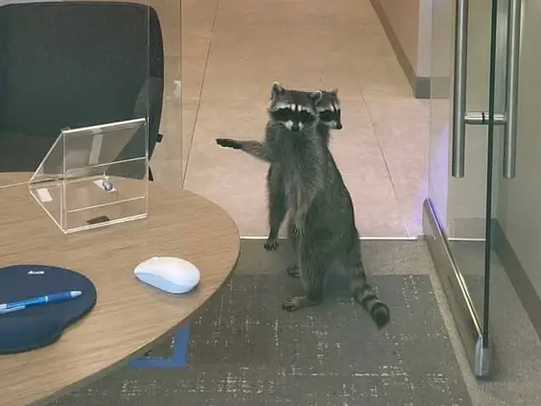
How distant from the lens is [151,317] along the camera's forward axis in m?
1.21

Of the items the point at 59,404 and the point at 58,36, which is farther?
the point at 58,36

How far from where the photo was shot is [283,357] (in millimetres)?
2441

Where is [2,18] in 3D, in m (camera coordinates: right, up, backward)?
(-0.82, 0.57, -2.85)

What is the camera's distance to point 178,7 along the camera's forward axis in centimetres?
390

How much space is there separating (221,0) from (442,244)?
13.1 feet

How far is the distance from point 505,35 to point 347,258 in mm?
865

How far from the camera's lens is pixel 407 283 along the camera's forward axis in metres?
2.86

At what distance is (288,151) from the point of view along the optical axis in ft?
8.78

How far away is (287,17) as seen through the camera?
6.08 metres

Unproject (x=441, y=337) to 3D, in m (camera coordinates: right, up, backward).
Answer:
(0.47, -0.37, -2.54)

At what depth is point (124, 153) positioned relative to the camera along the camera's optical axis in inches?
65.2

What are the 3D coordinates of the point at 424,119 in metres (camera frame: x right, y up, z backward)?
(0.72, 0.39, -4.27)

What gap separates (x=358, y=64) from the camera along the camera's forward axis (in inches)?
199

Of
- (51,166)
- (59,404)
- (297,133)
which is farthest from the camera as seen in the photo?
(297,133)

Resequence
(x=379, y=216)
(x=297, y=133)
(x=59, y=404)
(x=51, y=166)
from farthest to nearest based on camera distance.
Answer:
1. (x=379, y=216)
2. (x=297, y=133)
3. (x=59, y=404)
4. (x=51, y=166)

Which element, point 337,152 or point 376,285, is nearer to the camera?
point 376,285

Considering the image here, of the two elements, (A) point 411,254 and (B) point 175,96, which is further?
(B) point 175,96

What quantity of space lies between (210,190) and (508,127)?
1546 millimetres

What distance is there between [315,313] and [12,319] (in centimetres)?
159

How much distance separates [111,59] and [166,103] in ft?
1.27

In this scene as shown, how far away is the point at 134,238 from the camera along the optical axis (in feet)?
4.74

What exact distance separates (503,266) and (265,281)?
0.73 metres
